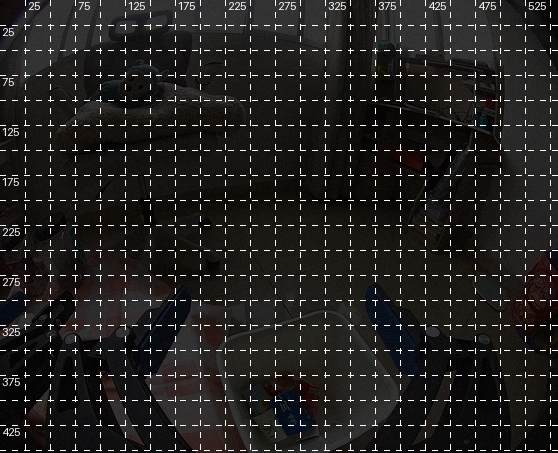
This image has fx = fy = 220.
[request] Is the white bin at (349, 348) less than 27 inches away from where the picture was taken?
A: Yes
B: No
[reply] A: Yes
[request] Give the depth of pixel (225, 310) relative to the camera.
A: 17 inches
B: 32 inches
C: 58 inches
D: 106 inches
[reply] A: 17 inches
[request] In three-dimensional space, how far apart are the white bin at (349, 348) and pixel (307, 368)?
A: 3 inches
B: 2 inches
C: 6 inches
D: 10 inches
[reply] C: 6 inches
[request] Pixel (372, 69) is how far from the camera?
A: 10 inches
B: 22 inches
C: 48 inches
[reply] C: 48 inches
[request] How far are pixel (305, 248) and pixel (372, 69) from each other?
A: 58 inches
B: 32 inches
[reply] A: 58 inches
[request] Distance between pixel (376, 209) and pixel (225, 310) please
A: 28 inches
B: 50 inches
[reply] B: 50 inches
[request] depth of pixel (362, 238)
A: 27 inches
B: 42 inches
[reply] B: 42 inches
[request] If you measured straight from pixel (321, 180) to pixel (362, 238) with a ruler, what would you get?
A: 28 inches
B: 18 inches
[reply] B: 18 inches
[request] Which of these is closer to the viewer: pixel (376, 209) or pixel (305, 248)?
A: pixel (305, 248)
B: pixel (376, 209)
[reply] A: pixel (305, 248)
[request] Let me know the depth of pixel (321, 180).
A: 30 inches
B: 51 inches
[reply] B: 51 inches
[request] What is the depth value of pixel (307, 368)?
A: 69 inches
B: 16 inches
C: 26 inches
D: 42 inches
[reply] B: 16 inches
